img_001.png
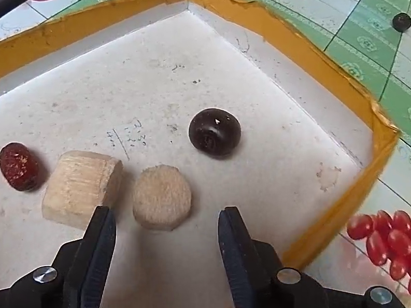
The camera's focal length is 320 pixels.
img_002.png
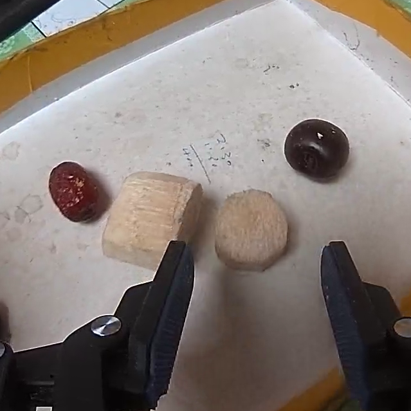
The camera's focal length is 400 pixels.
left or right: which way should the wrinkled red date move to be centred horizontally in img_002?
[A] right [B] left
A

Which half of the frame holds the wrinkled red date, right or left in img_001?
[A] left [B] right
A

